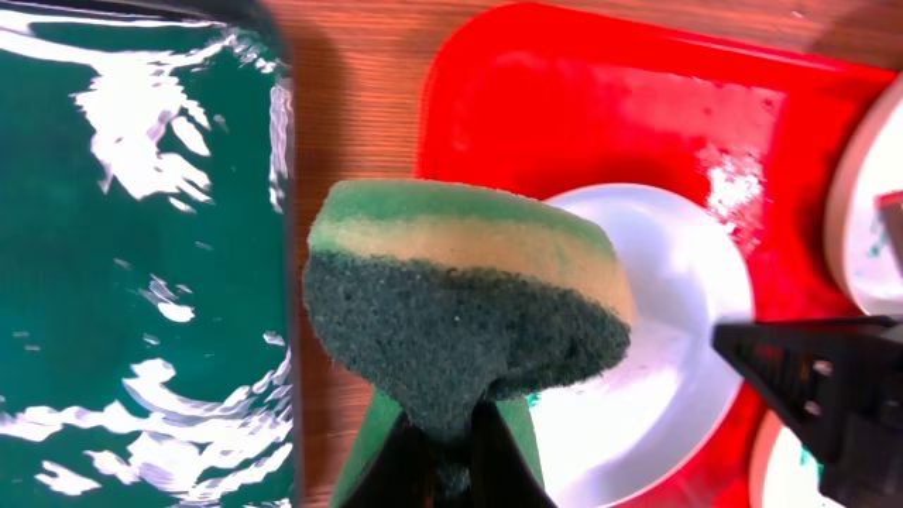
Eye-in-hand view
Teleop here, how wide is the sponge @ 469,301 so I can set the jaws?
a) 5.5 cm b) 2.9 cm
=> a) 5.5 cm
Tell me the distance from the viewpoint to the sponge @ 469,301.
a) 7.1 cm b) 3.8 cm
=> a) 7.1 cm
